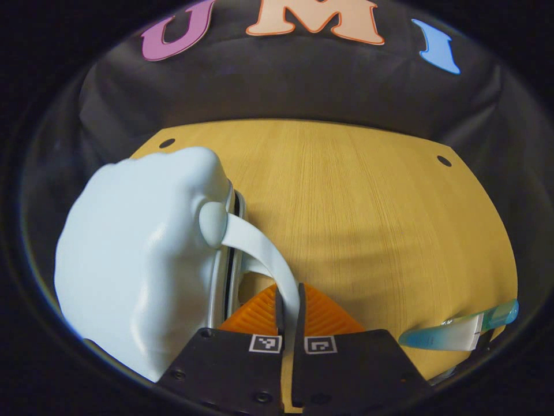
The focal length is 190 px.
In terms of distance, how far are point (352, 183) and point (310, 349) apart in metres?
0.319

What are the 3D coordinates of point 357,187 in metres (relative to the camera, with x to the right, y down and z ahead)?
(0.147, -0.044, 0.314)

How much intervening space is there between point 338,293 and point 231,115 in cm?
61.3

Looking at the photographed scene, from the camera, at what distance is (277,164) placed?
367 millimetres

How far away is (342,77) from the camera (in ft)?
1.182

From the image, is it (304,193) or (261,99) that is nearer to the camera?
(304,193)

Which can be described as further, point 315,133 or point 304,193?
point 315,133

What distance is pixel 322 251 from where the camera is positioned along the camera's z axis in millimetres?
235

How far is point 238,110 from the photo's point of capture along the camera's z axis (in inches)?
20.08

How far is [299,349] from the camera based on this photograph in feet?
0.189

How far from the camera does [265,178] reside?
1.119 feet

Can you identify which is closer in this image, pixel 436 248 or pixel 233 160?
pixel 436 248

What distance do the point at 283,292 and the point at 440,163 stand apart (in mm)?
572

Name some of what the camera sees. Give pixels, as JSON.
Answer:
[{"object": "blue-tinted tube", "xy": [460, 332]}]

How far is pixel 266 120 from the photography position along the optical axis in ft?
1.717

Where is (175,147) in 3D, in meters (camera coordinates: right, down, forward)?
(-0.301, -0.199, 0.458)

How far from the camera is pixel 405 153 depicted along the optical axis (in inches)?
15.44

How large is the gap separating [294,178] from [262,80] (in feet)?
1.232
